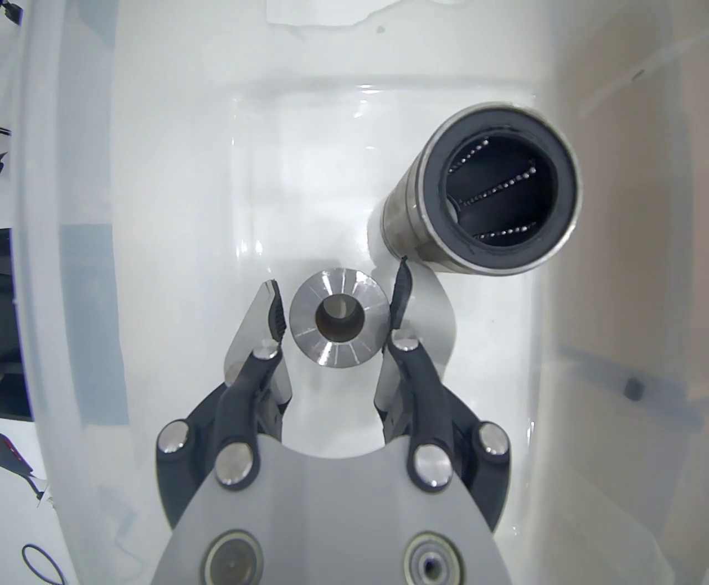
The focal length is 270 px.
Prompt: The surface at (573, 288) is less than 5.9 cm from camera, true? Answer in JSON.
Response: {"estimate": false}

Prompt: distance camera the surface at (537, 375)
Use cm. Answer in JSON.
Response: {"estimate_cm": 14.6}

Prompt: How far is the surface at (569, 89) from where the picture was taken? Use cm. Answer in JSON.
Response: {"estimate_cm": 11.8}

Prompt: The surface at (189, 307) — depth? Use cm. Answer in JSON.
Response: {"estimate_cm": 14.8}

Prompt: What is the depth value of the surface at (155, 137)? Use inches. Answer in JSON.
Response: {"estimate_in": 5.6}

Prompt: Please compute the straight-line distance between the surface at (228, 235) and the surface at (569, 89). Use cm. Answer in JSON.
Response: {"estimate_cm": 18.9}

